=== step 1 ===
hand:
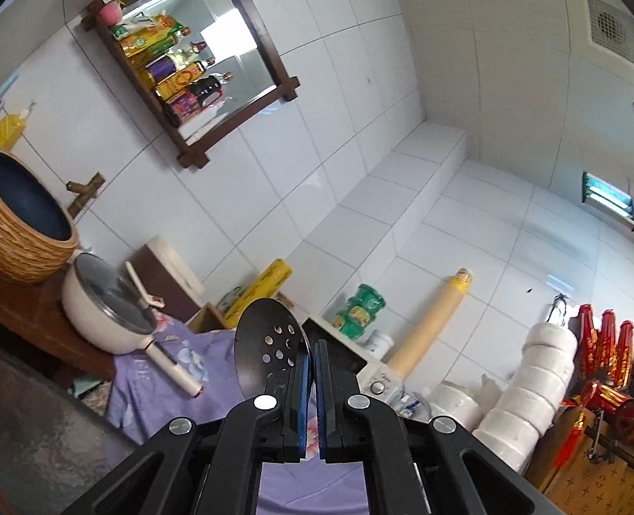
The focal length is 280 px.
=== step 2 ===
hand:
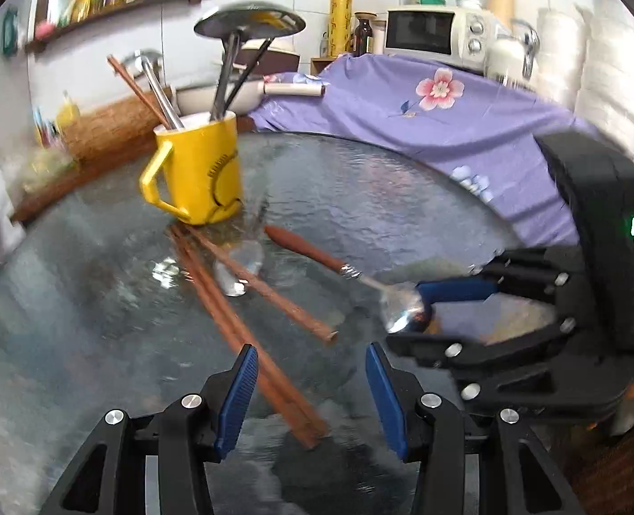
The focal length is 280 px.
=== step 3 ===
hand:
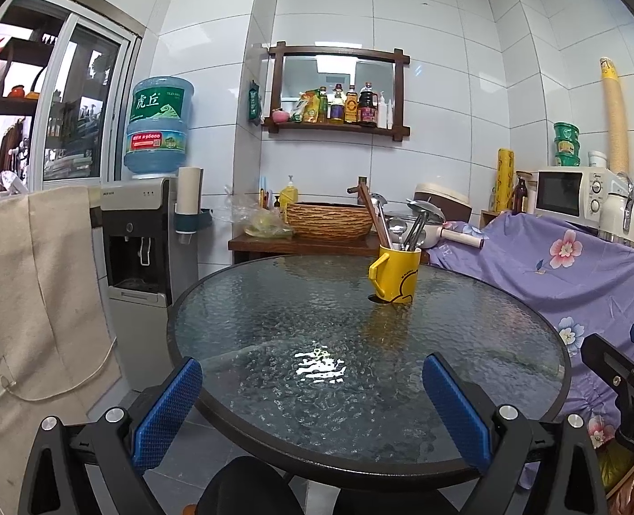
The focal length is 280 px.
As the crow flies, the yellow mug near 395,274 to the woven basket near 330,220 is 22.5 inches.
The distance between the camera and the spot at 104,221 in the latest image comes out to 31.9 inches.
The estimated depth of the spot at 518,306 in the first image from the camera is 44.0 inches.
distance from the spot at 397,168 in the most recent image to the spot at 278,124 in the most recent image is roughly 26.3 inches
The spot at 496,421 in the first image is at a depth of 23.7 inches.
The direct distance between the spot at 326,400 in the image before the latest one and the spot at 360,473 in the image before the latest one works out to 1.8 inches.
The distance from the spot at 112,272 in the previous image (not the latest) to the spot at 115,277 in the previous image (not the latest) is 0.5 inches.
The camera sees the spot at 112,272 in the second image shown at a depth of 8.3 inches.
